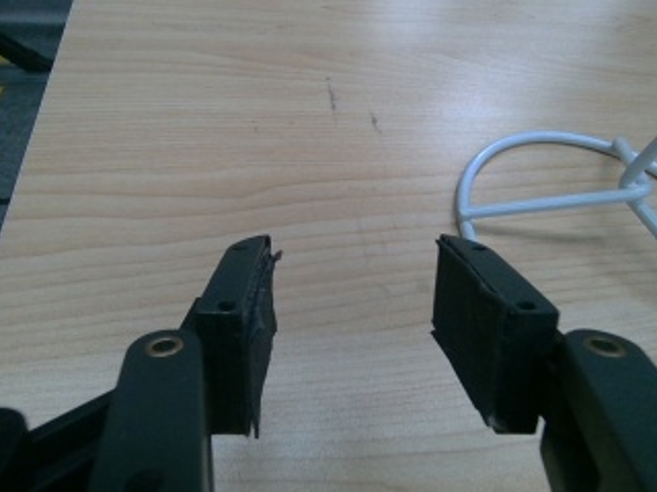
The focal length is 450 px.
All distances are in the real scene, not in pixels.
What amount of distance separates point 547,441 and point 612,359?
0.057 ft

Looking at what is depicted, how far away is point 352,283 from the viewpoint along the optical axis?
18.1 centimetres

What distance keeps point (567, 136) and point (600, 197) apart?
0.240 ft

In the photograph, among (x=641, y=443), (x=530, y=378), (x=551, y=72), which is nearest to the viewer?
(x=641, y=443)

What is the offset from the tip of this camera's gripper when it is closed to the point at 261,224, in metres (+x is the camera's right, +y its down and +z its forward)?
(-0.033, -0.017, 0.078)

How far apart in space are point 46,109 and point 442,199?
20.1cm

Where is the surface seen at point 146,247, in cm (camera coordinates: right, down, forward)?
(-7.4, 0.0, 17.8)

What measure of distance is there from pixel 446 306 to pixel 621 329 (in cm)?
12.8

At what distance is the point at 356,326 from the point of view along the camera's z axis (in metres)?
0.170

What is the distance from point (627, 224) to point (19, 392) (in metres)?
0.264

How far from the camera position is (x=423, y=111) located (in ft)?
0.822

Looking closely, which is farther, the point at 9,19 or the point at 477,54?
the point at 9,19

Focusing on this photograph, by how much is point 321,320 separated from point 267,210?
5.8cm

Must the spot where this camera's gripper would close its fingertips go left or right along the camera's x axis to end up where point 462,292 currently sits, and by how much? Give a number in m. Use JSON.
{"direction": "right", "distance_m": 0.022}

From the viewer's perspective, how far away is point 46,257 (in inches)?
6.70

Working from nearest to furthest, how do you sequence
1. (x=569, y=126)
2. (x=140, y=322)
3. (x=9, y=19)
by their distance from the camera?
1. (x=140, y=322)
2. (x=569, y=126)
3. (x=9, y=19)

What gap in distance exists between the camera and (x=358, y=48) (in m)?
0.279

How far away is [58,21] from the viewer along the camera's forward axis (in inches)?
45.18

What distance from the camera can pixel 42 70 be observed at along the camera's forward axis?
107.0 centimetres

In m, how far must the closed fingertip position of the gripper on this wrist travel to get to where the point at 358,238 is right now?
0.081

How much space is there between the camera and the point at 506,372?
76 millimetres

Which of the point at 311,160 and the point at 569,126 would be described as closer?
the point at 311,160

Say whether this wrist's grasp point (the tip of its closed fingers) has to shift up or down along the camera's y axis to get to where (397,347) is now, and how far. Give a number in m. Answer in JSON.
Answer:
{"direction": "down", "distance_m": 0.030}

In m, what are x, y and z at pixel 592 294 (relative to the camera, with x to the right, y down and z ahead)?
(0.112, 0.020, 0.193)

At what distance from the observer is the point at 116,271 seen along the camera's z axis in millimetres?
170

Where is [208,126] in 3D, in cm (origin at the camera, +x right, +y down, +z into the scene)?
(-6.1, -6.1, 22.3)

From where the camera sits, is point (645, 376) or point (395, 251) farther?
point (395, 251)
